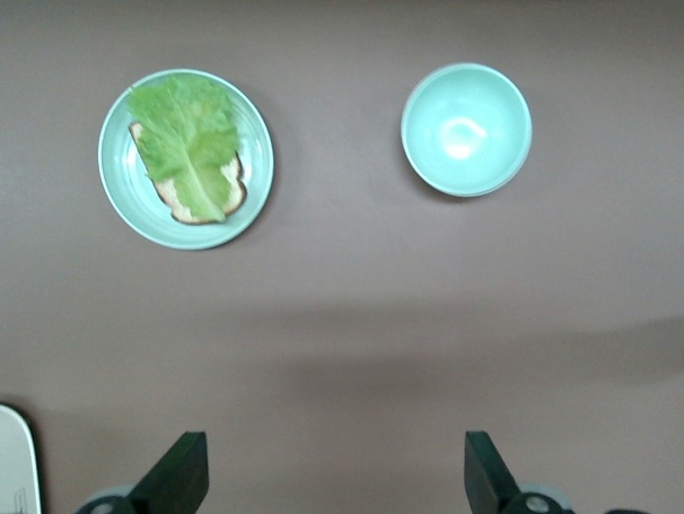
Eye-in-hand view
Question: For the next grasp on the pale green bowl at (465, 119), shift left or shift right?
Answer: For the pale green bowl at (465, 119), it's right.

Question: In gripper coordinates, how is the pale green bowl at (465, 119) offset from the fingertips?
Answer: It's 125 millimeters right, 211 millimeters up and 355 millimeters forward.

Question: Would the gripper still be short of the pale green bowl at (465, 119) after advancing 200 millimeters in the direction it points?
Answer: yes

